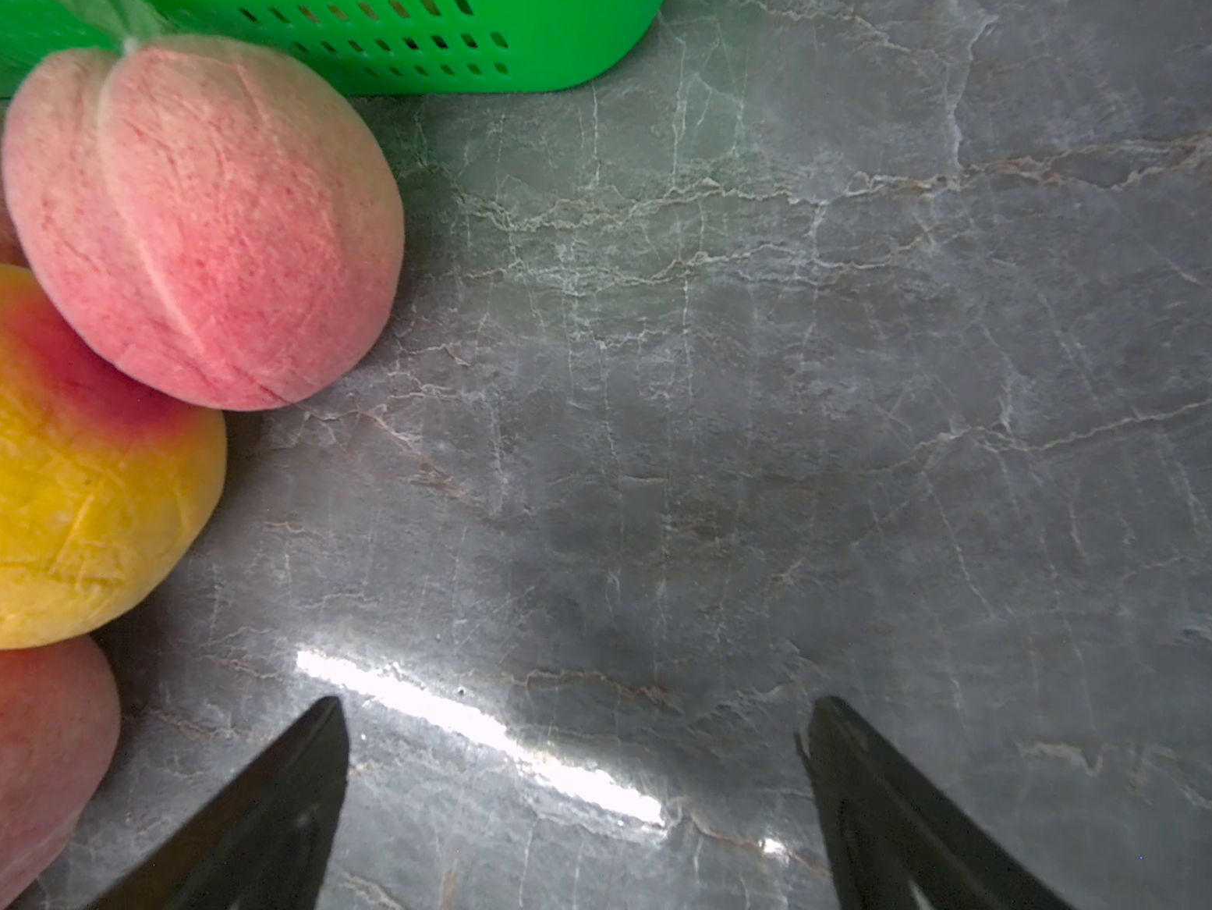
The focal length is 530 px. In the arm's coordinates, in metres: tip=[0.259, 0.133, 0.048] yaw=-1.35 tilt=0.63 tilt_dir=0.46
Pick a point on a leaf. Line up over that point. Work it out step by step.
Leaf: pixel (136, 20)
Spot straight below the gripper: (600, 667)
Error right in the image ≈ -0.082 m
Error up in the image ≈ 0.122 m
Image right, in the arm's axes = (cos(yaw), sin(yaw)) = (cos(-1.35), sin(-1.35)) = (0.219, -0.976)
Image up, in the arm's axes = (-sin(yaw), cos(yaw)) = (0.976, 0.219)
Move = error right × image right + error up × image up = -0.082 × (0.219, -0.976) + 0.122 × (0.976, 0.219) = (0.101, 0.107) m
New position = tip + move = (0.259, 0.133) + (0.101, 0.107) = (0.360, 0.240) m
Length of the move = √(0.101² + 0.107²) = 0.147 m
Lined up to begin with (within 0.02 m)? 0.147 ≥ 0.02, so no
